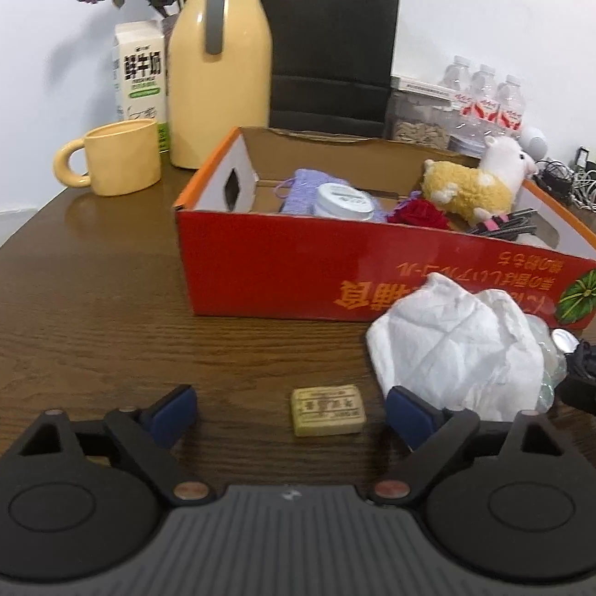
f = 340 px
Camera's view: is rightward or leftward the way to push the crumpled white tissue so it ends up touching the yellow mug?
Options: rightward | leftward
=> leftward
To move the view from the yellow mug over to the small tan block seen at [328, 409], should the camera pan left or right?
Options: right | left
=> right
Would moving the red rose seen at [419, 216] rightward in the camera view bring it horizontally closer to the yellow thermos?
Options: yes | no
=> no
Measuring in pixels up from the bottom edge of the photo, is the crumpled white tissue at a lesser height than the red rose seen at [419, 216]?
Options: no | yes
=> yes
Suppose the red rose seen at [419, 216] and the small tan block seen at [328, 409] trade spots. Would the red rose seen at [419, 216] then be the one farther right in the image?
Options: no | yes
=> no
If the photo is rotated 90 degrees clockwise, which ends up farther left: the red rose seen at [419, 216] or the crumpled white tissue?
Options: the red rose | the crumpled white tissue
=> the crumpled white tissue
